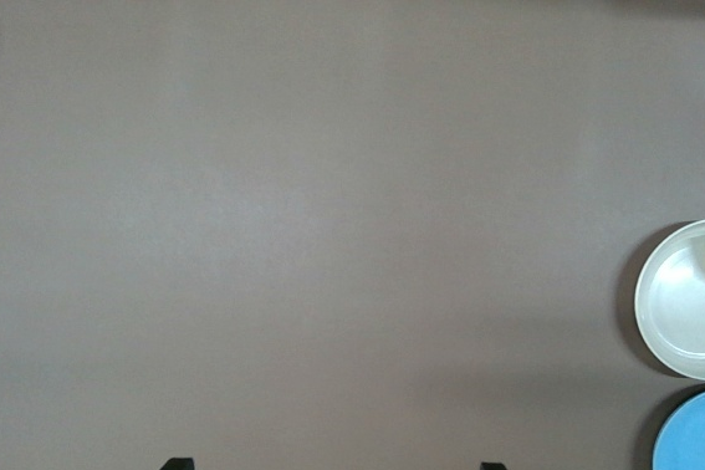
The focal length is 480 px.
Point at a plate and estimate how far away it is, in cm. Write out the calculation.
Position in the image: (700, 317)
Edge pixels: (698, 221), (698, 378)
Span in pixels = 378 - 221 = 157 px
Actual span ~ 19.3 cm
Depth = focal length * actual span / span in pixels = 480 * 19.3 / 157 = 59.0 cm
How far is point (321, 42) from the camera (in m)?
0.59
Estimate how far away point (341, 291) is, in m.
0.61
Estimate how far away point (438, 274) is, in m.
0.61
